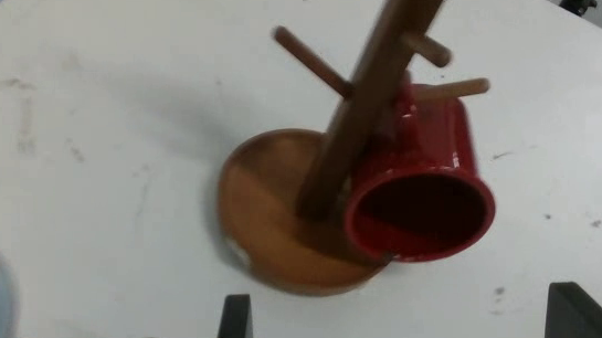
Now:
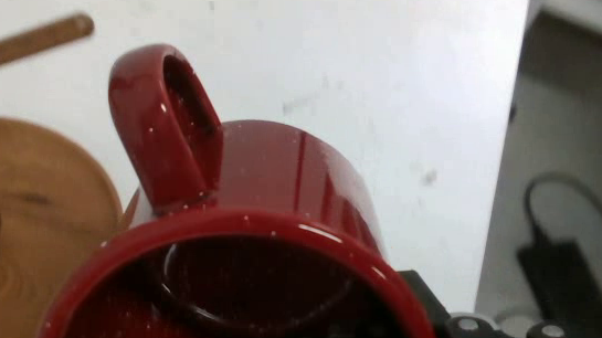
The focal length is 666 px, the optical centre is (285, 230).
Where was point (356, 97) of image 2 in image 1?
[543, 157]
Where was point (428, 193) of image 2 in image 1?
[595, 233]
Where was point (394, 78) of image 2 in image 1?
[570, 149]
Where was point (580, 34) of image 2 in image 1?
out of view
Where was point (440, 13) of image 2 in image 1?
[601, 107]
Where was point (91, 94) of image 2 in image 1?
hidden
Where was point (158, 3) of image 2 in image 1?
hidden
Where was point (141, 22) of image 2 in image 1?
hidden
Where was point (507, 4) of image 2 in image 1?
out of view
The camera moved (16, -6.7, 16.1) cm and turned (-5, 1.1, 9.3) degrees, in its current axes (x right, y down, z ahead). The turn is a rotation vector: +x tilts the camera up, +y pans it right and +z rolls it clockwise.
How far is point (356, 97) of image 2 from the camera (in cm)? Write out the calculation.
Same point in image 1: (543, 157)
Lens distortion: small
Without the rotation = (543, 157) rotated by (5, -1.1, -9.3) degrees = (512, 58)
Parallax in x = 512 − 356 = 156 px
Pixels from centre = 512 − 285 = 227 px
Depth = (focal length × move right − pixels from centre × move ahead) / parallax = (666 × 16 − 227 × 16.1) / 156 = (10656 − 3654.7) / 156 = 7001.3 / 156 = 44.9 cm
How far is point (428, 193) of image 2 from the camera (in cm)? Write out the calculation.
Same point in image 1: (595, 233)
Lens distortion: small
Without the rotation = (595, 233) rotated by (5, -1.1, -9.3) degrees = (573, 126)
Parallax in x = 573 − 428 = 145 px
Pixels from centre = 573 − 285 = 288 px
Depth = (focal length × move right − pixels from centre × move ahead) / parallax = (666 × 16 − 288 × 16.1) / 145 = (10656 − 4636.8) / 145 = 6019.2 / 145 = 41.5 cm
